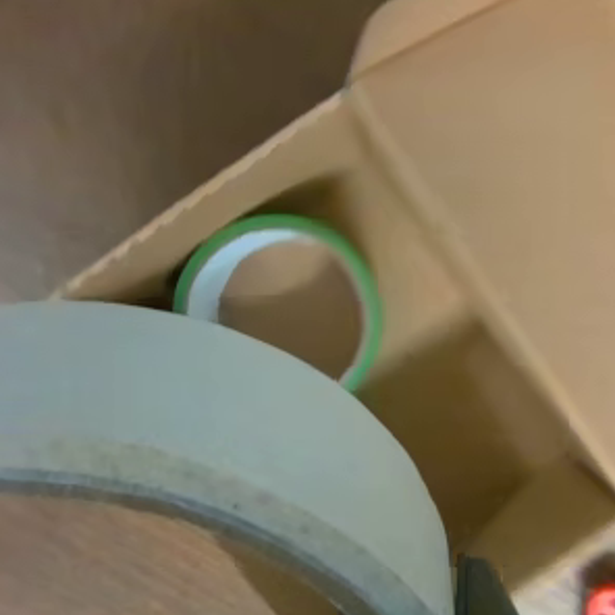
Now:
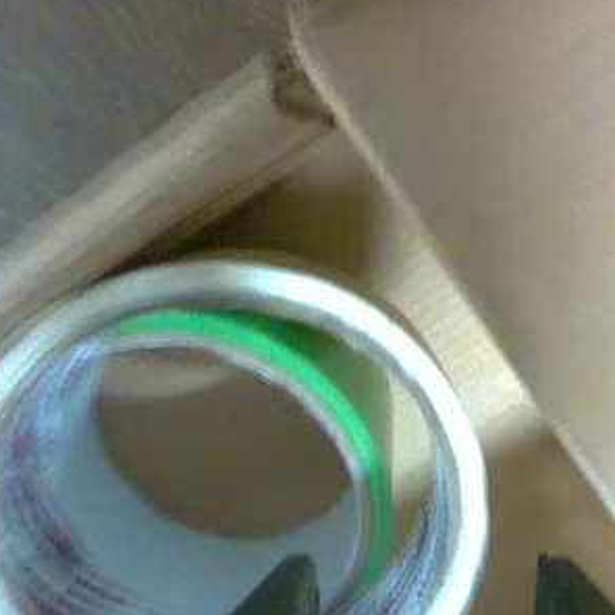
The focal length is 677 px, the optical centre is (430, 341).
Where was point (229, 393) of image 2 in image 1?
[316, 286]
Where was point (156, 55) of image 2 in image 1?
[300, 110]
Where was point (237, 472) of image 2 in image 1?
[315, 335]
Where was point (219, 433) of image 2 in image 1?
[308, 310]
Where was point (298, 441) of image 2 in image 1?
[351, 317]
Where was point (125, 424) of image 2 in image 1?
[257, 302]
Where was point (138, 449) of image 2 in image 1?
[261, 318]
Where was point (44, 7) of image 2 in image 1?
[249, 86]
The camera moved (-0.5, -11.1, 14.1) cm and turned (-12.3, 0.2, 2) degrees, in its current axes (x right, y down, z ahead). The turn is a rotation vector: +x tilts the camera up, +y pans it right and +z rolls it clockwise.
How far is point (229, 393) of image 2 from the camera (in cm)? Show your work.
Match in image 1: (316, 286)
Lens distortion: small
With the camera's turn undone = (316, 286) rotated by (12.3, -0.2, -2) degrees = (304, 139)
Disparity in y = 139 - 393 = -254 px
Pixels from centre = 139 - 341 = -202 px
Depth = (focal length × move down - pixels from centre × move ahead) / disparity = (677 × (-11.1) - (-202) × 14.1) / (-254) = (-7514.7 - (-2848.2)) / (-254) = -4666.5 / (-254) = 18.4 cm
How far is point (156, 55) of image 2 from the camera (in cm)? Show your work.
Match in image 1: (300, 110)
Lens distortion: small
With the camera's turn undone = (300, 110) rotated by (12.3, -0.2, -2) degrees = (272, -63)
Disparity in y = -63 - 55 = -118 px
Pixels from centre = -63 - 341 = -404 px
Depth = (focal length × move down - pixels from centre × move ahead) / disparity = (677 × (-11.1) - (-404) × 14.1) / (-118) = (-7514.7 - (-5696.4)) / (-118) = -1818.3 / (-118) = 15.4 cm
